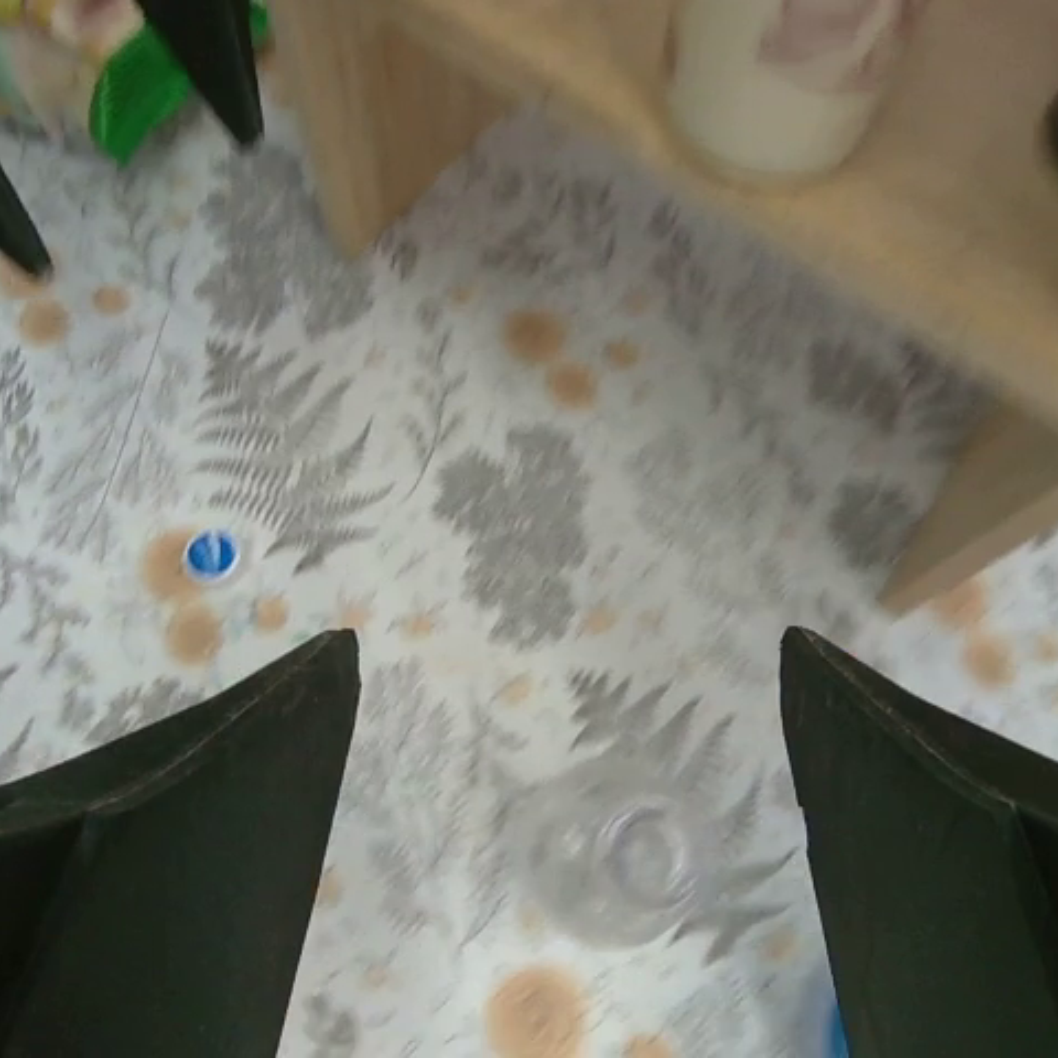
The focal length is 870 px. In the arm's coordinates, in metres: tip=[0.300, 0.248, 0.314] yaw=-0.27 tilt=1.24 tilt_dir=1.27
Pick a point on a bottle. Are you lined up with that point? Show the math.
Bottle: at (779, 82)
Where the gripper would land if lowered vertically: (531, 797)
Gap right in the picture ≈ 0.067 m
Gap up in the picture ≈ 0.192 m
Picture right, in the arm's axes = (cos(yaw), sin(yaw)) = (cos(-0.27), sin(-0.27)) = (0.964, -0.267)
Picture up, in the arm's axes = (-sin(yaw), cos(yaw)) = (0.267, 0.964)
Move = gap right * picture right + gap up * picture up = 0.067 * (0.964, -0.267) + 0.192 * (0.267, 0.964) = (0.116, 0.167) m
Target = tip + move = (0.300, 0.248) + (0.116, 0.167) = (0.416, 0.415) m
Length of the move = sqrt(0.116^2 + 0.167^2) = 0.203 m
Lined up (within 0.02 m)? 0.203 >= 0.02, so no
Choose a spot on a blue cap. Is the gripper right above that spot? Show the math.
Blue cap: at (210, 556)
Where the gripper would land if lowered vertically: (531, 797)
Gap right in the picture ≈ -0.168 m
Gap up in the picture ≈ 0.117 m
Picture right, in the arm's axes = (cos(yaw), sin(yaw)) = (cos(-0.27), sin(-0.27)) = (0.964, -0.267)
Picture up, in the arm's axes = (-sin(yaw), cos(yaw)) = (0.267, 0.964)
Move = gap right * picture right + gap up * picture up = -0.168 * (0.964, -0.267) + 0.117 * (0.267, 0.964) = (-0.131, 0.158) m
Target = tip + move = (0.300, 0.248) + (-0.131, 0.158) = (0.169, 0.406) m
Length of the move = sqrt((-0.131)^2 + 0.158^2) = 0.205 m
Lined up (within 0.02 m)? 0.205 >= 0.02, so no
